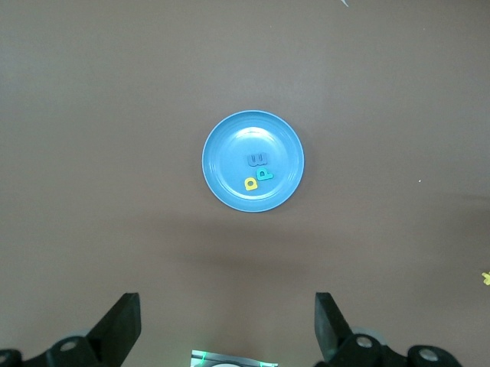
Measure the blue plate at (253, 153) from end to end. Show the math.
Real size: about 19.8 cm
Endpoints: (253, 110), (253, 212)
Apparent size = 212 - 110 = 102 px
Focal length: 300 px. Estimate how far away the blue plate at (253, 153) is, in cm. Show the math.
Depth = focal length * real size / apparent size = 300 * 19.8 / 102 = 58.2 cm
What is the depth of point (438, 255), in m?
0.605
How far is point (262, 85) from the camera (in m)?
0.580
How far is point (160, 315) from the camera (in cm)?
65.5
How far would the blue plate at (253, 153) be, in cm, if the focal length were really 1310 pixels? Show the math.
Depth = focal length * real size / apparent size = 1310 * 19.8 / 102 = 254.3 cm
